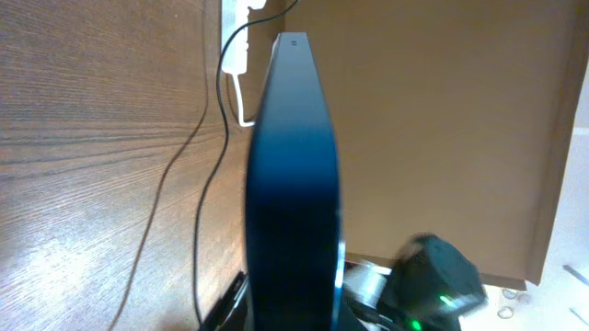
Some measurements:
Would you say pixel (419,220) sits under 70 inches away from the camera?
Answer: yes
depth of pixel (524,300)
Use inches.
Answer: I'd estimate 88.7 inches.
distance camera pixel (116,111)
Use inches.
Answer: I'd estimate 10.5 inches.
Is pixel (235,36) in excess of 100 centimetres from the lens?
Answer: no
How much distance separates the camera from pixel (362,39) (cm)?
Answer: 85.4 centimetres or so.
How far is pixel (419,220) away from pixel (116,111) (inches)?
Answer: That's roughly 33.4 inches.
